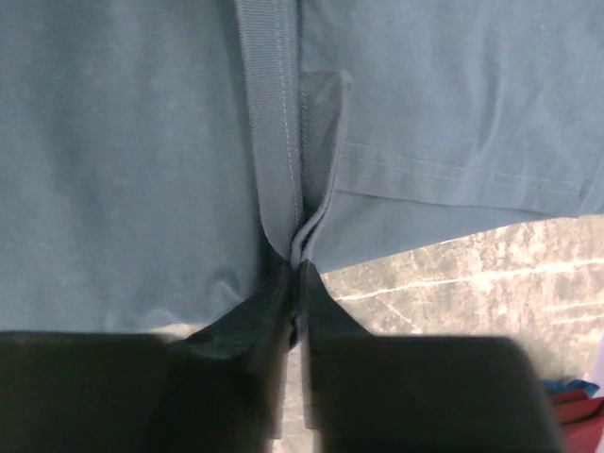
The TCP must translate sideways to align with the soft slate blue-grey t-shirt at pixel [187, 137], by five centimetres left.
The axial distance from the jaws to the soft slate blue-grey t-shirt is five centimetres.
